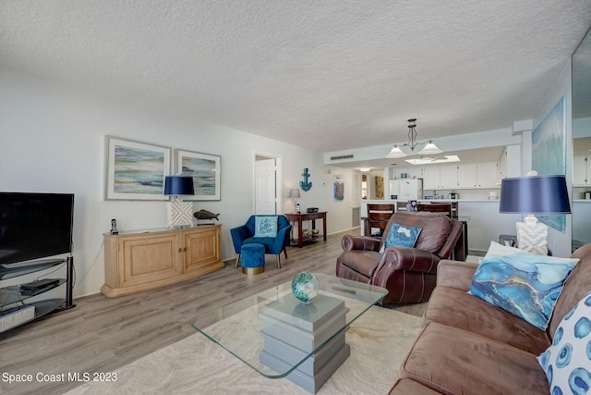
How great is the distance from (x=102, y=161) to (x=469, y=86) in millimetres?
4524

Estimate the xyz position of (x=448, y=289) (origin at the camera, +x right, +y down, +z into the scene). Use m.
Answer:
(1.09, 0.65, 1.75)

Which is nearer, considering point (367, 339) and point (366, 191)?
point (367, 339)

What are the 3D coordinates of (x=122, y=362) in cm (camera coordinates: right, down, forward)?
(-120, 114, 170)

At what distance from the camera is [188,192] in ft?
11.0

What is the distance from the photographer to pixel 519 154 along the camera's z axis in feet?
15.2

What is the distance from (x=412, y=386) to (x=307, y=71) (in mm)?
2566

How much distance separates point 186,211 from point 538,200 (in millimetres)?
3755

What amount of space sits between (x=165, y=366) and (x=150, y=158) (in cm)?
273

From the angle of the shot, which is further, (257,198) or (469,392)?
(257,198)

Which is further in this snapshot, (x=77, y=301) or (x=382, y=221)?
(x=382, y=221)

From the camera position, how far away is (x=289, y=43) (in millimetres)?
2039

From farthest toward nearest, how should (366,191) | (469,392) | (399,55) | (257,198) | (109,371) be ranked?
1. (366,191)
2. (257,198)
3. (399,55)
4. (109,371)
5. (469,392)

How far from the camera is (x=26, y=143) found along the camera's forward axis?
8.27ft

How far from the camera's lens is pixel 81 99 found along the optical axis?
9.48 ft

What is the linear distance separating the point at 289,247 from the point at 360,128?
2.96m

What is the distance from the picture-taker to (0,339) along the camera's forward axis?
77.7 inches

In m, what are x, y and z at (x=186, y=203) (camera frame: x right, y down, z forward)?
(-1.59, 0.09, 3.55)

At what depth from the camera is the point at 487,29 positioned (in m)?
1.89

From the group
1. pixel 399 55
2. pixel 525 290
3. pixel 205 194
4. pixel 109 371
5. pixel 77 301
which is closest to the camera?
pixel 525 290

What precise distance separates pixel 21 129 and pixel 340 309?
351cm

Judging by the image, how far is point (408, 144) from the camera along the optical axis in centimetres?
548

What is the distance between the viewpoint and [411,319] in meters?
2.22
